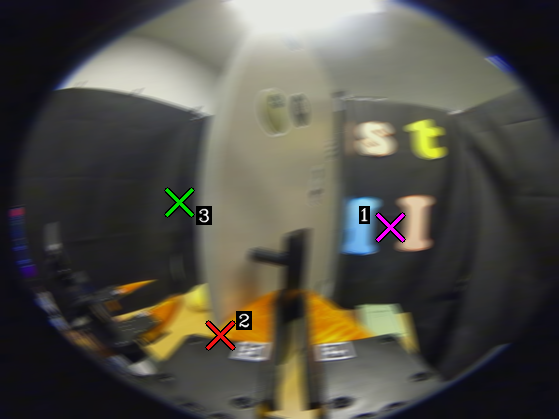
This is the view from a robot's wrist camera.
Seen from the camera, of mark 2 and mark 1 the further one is mark 1.
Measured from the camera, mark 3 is 90.3 cm away.
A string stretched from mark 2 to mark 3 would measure 98.2 cm.
